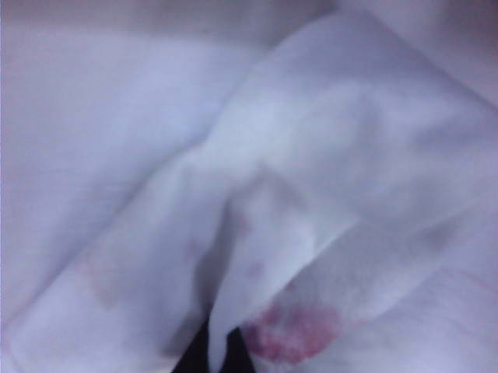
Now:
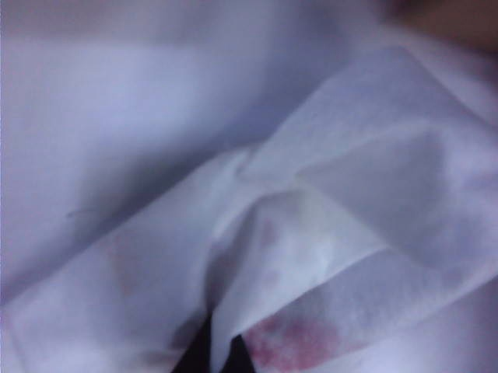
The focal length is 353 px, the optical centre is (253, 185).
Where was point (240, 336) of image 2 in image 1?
on the gripper
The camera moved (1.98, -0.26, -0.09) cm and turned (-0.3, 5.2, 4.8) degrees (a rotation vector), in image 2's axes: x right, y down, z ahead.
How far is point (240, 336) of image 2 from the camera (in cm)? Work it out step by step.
Match in image 1: it moves with the camera, so can't triangulate
Depth by eye: about 8.5 cm
